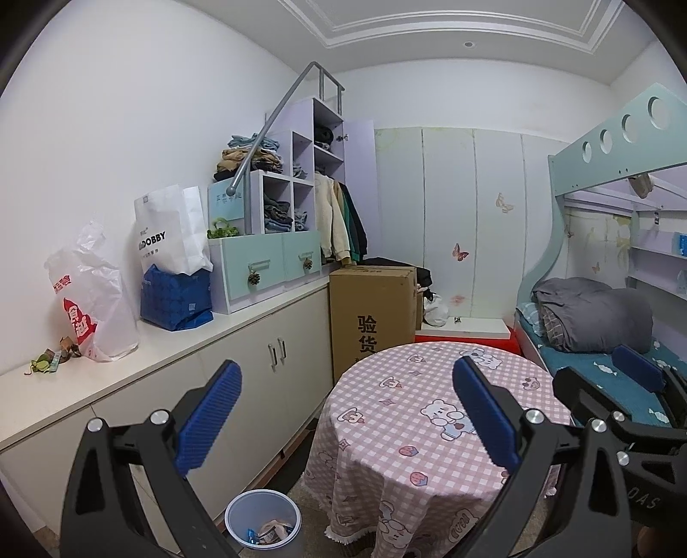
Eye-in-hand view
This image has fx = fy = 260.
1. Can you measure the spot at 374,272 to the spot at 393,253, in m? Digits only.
0.65
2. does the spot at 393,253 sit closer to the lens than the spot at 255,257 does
no
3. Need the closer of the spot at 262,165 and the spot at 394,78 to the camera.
spot at 262,165
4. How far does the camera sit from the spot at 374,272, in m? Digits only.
1.45
